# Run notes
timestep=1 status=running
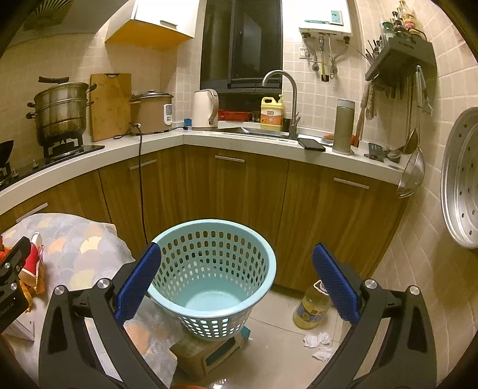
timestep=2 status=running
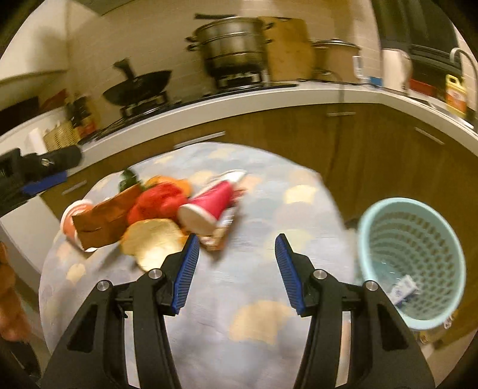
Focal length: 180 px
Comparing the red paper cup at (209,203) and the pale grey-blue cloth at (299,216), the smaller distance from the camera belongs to the red paper cup.
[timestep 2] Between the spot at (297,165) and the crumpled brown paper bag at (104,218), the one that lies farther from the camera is the spot at (297,165).
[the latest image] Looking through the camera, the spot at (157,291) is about 6.7 cm away.
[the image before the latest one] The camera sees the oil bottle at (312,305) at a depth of 66.8 cm.
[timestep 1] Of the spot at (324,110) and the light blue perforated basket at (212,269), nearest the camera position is the light blue perforated basket at (212,269).
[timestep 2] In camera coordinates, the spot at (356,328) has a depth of 5.1 cm.
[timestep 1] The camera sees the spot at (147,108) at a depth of 83.2 cm.
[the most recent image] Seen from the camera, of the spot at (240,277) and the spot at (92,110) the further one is the spot at (92,110).
